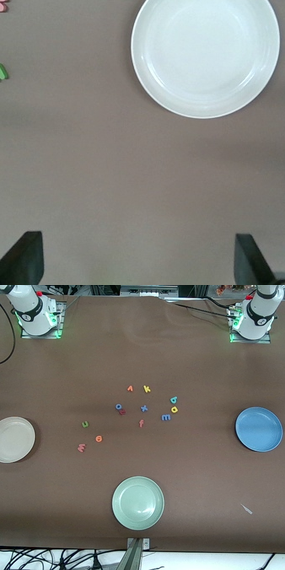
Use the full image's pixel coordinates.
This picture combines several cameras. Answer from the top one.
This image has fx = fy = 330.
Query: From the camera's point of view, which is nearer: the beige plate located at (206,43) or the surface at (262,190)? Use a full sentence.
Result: The beige plate located at (206,43) and the surface at (262,190) differ in depth, and the closer of them is the beige plate located at (206,43).
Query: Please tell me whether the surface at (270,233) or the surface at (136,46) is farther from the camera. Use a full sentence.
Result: Of the surface at (270,233) and the surface at (136,46), the one farther from the camera is the surface at (270,233).
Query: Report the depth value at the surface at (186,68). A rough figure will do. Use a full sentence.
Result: From where the picture was taken, the surface at (186,68) is about 18 in away.
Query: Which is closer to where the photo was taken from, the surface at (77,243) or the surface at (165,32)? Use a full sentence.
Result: Of the surface at (77,243) and the surface at (165,32), the lower depth value goes to the surface at (165,32).
